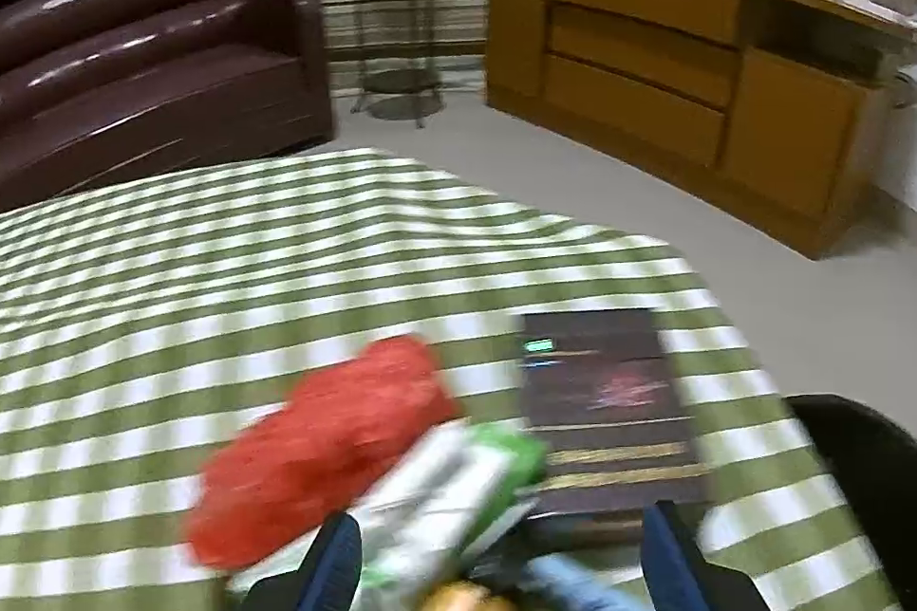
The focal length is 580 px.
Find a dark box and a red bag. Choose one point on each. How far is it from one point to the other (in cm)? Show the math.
Dark box: pixel (609, 416), depth ≈ 18.2 cm
Red bag: pixel (308, 459), depth ≈ 14.9 cm
Difference across the image ≈ 8.7 cm
Depth difference = 18.2 − 14.9 = 3.3 cm
Total distance = √(difference across the image² + depth difference²) = √(8.7² + 3.3²) = 9.3 cm
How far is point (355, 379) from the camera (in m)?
0.164
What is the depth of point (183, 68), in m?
1.458
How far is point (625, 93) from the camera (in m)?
1.519
